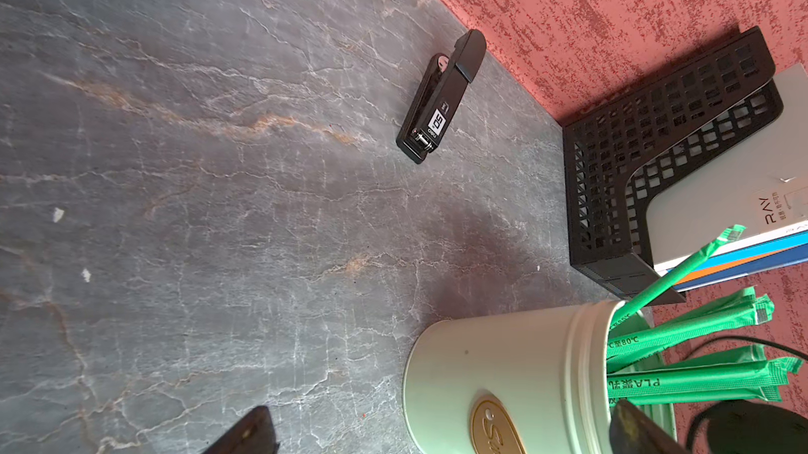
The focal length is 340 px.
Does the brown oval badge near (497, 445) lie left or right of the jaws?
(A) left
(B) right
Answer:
(B)
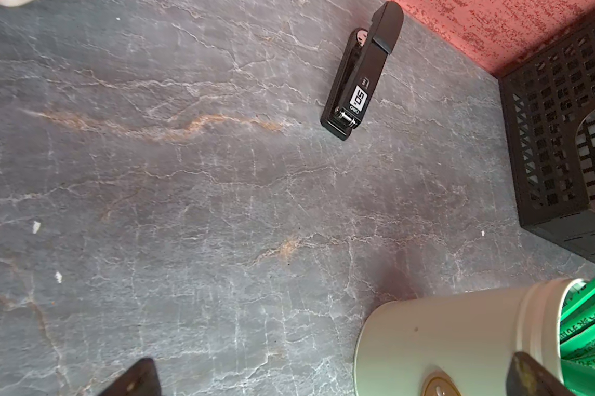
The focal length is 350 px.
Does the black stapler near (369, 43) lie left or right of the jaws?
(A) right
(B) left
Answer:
(A)
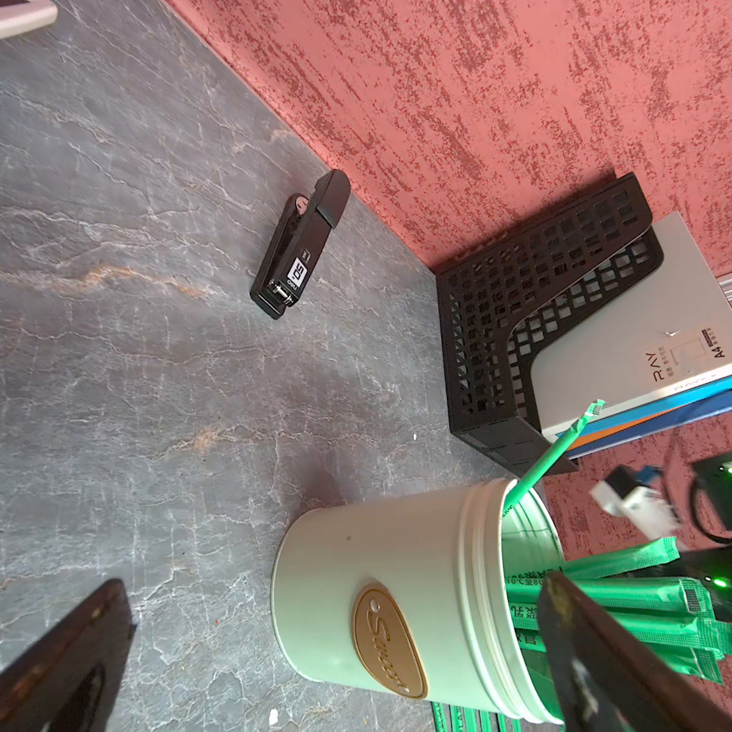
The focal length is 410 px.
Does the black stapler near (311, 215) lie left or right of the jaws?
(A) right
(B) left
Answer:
(B)
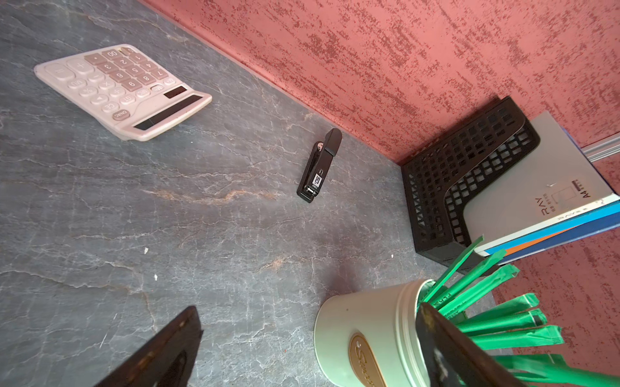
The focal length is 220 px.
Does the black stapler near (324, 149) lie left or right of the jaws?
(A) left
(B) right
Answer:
(B)
